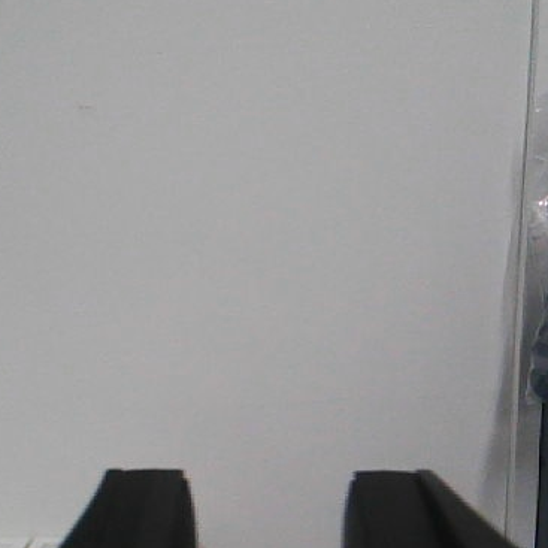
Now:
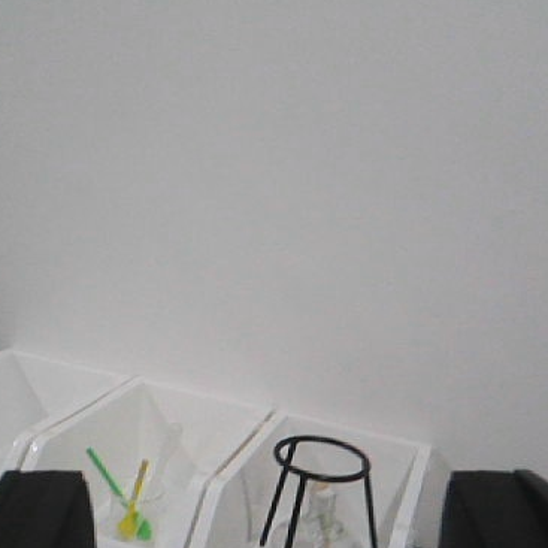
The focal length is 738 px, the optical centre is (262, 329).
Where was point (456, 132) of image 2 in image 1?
[152, 244]
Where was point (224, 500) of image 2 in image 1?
out of view
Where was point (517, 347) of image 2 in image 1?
[247, 426]
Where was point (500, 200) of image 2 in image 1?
[204, 299]
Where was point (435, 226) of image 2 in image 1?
[152, 331]
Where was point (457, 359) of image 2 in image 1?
[198, 448]
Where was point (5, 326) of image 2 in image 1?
out of view
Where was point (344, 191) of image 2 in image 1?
[59, 312]
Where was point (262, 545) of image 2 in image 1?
out of view
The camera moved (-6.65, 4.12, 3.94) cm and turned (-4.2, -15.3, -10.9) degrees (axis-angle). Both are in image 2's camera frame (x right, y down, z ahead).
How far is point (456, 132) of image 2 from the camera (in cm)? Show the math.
Same point in image 1: (152, 244)
Lens distortion: small
Corrected for the turn = (152, 244) rotated by (4.2, 15.3, 10.9) degrees = (373, 188)
Disparity in x = 373 - 456 = -83 px
Pixels from centre = 373 - 262 = 111 px
Depth = (focal length * move right - pixels from centre * move ahead) / disparity = (738 * (-6.65) - 111 * 3.94) / (-83) = (-4907.7 - 437.34) / (-83) = -5345.04 / (-83) = 64.4 cm
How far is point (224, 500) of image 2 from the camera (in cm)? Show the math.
Same point in image 1: out of view, so can't triangulate
Depth by eye ≈ 59.2 cm
